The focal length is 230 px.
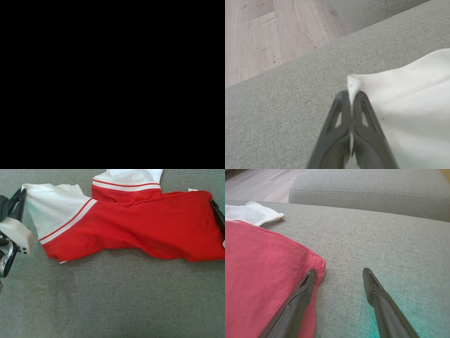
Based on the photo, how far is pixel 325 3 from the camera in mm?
946

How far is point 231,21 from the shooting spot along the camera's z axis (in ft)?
3.49

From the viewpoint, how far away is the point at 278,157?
0.625ft

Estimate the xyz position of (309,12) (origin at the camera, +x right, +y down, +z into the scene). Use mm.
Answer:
(-116, -302, 940)

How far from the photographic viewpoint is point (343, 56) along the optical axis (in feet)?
0.81

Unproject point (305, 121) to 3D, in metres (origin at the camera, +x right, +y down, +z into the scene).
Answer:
(-0.028, 0.033, 0.204)

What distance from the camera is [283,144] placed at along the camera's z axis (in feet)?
0.65

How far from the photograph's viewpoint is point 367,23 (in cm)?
46.0

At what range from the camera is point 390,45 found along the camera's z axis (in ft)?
0.76

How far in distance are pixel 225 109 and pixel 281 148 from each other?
0.10 m

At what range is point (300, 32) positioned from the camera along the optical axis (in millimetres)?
875

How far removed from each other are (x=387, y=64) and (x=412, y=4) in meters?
0.24

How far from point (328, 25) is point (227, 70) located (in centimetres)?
41.6

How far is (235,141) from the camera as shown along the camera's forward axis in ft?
0.71

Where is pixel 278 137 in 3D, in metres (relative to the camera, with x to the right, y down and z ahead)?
(-0.052, 0.046, 0.203)
